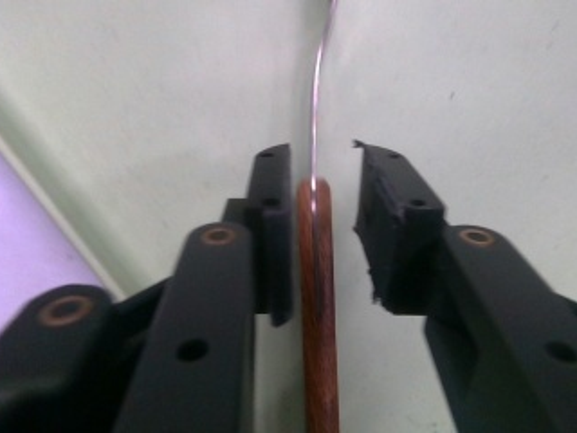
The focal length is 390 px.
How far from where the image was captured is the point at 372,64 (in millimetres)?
137

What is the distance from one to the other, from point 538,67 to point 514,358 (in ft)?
0.471

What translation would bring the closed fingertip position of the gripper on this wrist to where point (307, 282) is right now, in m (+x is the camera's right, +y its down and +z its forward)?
(-0.002, 0.023, 0.004)

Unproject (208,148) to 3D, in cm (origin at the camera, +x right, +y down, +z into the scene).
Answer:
(-2.5, -2.1, 12.5)

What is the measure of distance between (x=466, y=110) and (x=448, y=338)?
0.326ft

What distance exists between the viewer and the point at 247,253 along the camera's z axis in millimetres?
75

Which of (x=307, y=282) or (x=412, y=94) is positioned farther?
(x=412, y=94)

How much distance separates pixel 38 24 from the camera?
11.6cm

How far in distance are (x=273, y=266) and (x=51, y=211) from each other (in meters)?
0.076

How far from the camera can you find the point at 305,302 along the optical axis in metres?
0.112

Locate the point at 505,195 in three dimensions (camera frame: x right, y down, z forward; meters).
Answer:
(0.083, -0.008, 0.146)

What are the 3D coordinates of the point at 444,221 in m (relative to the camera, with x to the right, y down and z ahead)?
(0.032, 0.001, 0.080)

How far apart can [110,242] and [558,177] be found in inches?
6.47

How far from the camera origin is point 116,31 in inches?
4.75

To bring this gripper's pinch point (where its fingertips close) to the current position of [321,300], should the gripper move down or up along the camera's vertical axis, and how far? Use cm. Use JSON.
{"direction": "down", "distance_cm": 2.8}

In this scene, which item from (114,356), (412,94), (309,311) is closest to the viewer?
(114,356)

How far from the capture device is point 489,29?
147mm

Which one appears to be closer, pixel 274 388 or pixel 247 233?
pixel 247 233

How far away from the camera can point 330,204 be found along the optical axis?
118mm

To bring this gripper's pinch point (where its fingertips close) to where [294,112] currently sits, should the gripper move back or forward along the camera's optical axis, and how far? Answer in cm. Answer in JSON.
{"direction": "forward", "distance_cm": 2.3}

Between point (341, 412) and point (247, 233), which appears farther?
point (341, 412)

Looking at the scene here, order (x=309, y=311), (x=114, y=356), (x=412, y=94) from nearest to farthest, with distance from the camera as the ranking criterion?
(x=114, y=356) → (x=309, y=311) → (x=412, y=94)

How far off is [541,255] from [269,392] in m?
0.114

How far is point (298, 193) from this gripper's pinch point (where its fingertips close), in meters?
0.010

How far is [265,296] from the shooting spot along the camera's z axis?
8.7cm

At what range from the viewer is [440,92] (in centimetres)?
14.2

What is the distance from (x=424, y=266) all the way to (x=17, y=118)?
117mm
